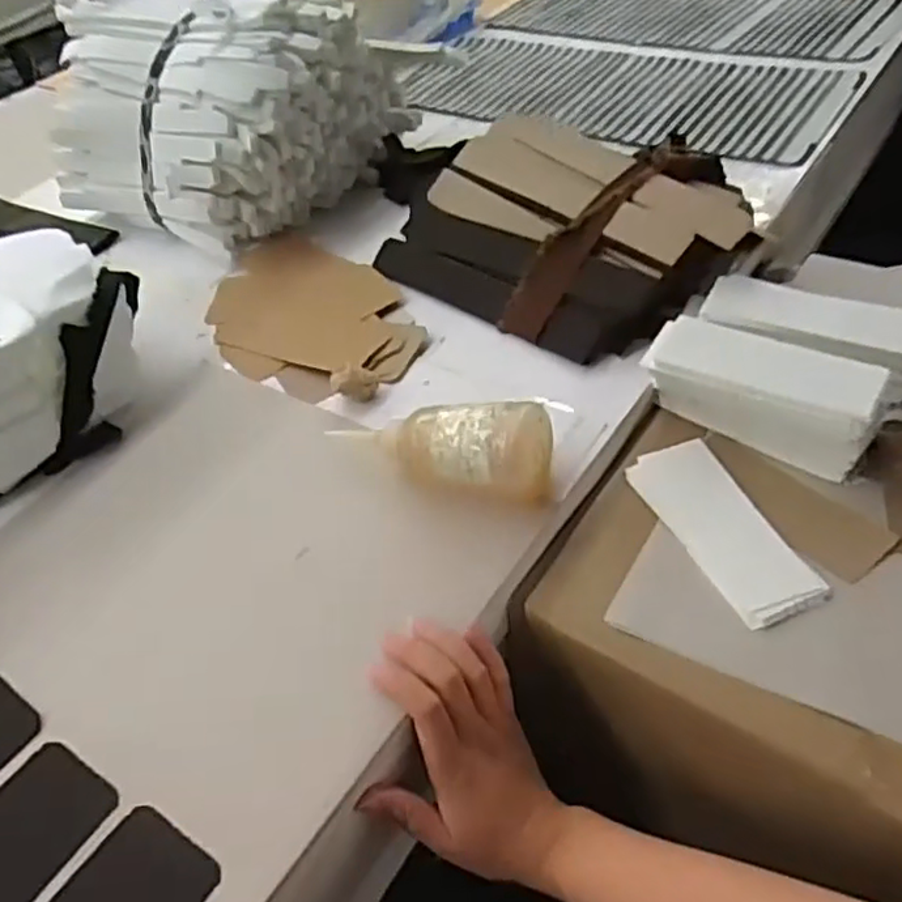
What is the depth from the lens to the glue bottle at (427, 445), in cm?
56.0
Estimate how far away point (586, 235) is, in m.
0.675
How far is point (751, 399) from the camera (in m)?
0.558
